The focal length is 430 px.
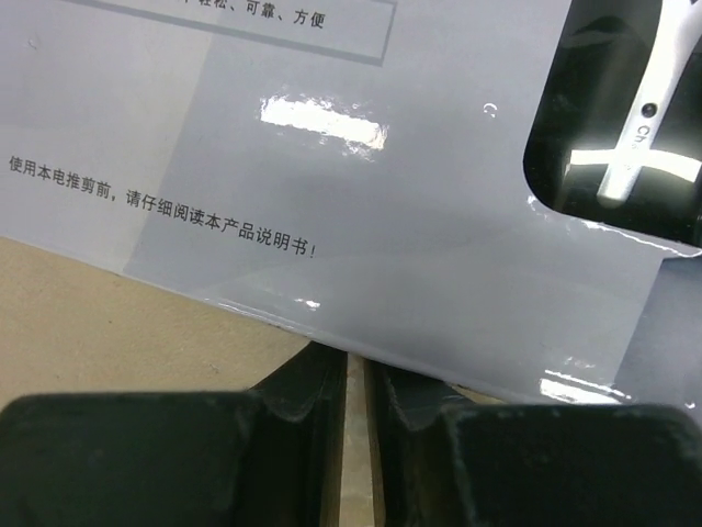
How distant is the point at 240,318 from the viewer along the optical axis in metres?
0.162

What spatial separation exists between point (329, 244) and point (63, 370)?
15.8 cm

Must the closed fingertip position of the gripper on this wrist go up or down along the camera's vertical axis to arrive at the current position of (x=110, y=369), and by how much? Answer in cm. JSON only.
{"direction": "down", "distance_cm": 2.3}

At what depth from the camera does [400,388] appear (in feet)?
0.272

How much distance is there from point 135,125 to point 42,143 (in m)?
0.027

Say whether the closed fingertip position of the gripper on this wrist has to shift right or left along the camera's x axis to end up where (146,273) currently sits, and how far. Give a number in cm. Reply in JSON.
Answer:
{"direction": "left", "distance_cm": 4.9}

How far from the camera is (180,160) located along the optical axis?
100mm

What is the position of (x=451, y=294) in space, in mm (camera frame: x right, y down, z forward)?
(19, 5, 90)

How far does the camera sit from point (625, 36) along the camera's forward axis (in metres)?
0.086

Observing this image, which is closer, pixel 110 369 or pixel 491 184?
pixel 491 184

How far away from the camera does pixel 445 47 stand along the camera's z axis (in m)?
0.089

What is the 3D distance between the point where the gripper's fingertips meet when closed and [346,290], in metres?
0.057

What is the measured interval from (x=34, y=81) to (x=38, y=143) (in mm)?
15

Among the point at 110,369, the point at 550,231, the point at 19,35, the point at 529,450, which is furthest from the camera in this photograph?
the point at 110,369

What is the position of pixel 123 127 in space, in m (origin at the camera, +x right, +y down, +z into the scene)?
(-0.057, -0.034, 0.102)

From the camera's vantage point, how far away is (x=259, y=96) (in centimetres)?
9.6

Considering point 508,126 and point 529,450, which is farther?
point 508,126

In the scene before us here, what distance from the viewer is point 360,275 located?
0.093m

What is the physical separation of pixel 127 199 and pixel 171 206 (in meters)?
0.012

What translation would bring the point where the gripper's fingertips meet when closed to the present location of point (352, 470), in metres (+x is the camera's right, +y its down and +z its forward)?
(-0.001, 0.057, 0.011)

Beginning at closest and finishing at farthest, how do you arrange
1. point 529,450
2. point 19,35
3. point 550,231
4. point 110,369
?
1. point 529,450
2. point 550,231
3. point 19,35
4. point 110,369

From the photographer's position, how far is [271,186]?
3.77 inches

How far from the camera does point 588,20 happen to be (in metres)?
0.086

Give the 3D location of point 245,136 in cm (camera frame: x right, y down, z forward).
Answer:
(-2.6, -3.0, 9.7)

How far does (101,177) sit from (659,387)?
0.434 ft

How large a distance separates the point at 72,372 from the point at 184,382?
5.4 centimetres
